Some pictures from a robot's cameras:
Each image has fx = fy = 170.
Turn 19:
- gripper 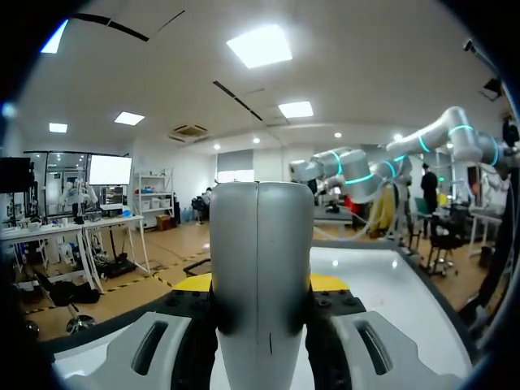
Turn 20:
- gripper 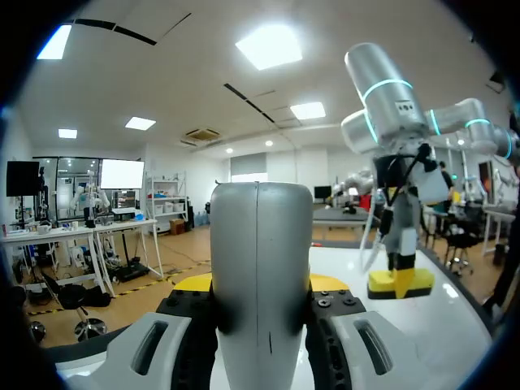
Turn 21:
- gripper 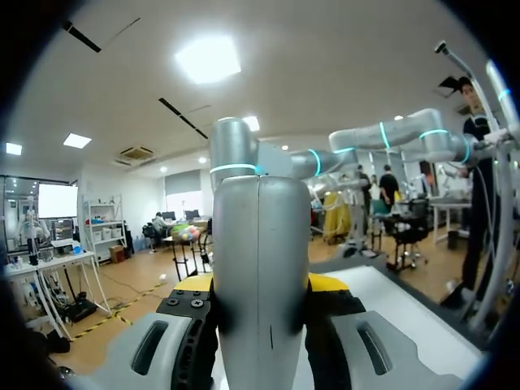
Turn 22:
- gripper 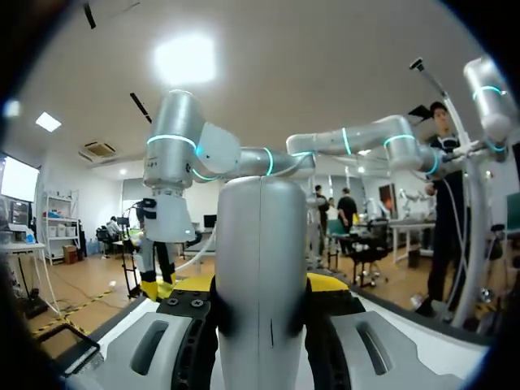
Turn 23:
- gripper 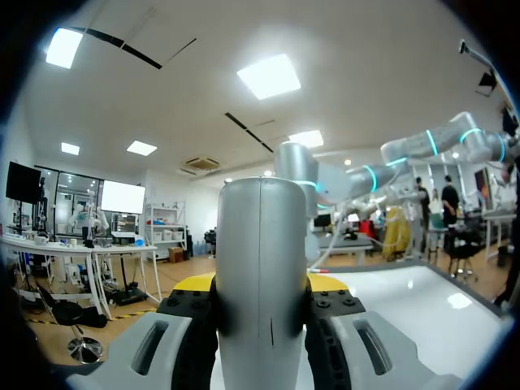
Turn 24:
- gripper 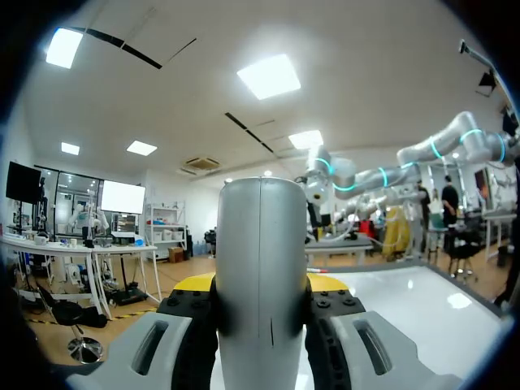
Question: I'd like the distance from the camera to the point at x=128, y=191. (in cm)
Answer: about 165 cm

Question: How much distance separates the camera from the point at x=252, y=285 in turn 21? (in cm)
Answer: about 7 cm

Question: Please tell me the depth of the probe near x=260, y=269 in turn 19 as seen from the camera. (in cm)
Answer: about 7 cm

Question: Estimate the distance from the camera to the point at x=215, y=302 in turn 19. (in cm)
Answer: about 8 cm

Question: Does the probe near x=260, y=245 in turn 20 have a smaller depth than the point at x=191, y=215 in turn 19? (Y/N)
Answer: Y

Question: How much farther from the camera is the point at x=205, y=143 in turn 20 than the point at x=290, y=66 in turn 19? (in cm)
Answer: 287 cm

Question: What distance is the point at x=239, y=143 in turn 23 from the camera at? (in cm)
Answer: about 337 cm

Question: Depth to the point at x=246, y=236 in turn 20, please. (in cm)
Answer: about 7 cm

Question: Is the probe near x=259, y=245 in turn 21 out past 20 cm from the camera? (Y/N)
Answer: N

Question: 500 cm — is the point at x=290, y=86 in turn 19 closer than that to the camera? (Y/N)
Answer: Y

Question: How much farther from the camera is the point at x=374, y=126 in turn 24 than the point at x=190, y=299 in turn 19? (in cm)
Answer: 250 cm

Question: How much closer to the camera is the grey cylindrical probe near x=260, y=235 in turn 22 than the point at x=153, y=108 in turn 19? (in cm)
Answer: 236 cm

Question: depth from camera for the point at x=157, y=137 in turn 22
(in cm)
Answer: about 24 cm

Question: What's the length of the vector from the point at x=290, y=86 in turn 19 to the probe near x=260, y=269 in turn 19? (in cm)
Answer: about 290 cm

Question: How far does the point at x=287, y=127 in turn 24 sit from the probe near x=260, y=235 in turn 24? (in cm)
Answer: about 311 cm

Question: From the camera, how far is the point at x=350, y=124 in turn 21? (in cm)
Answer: about 329 cm

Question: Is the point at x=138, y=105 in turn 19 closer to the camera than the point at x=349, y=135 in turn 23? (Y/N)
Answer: Y

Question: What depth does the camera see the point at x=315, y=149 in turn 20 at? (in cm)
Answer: about 482 cm

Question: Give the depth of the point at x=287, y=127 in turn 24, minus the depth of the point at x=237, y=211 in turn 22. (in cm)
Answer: 277 cm

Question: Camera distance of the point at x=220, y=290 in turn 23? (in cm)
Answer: about 8 cm

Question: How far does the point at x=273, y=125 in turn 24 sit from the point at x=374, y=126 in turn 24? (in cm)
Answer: about 194 cm

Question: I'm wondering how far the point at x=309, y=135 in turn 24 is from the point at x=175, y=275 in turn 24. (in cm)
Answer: about 377 cm

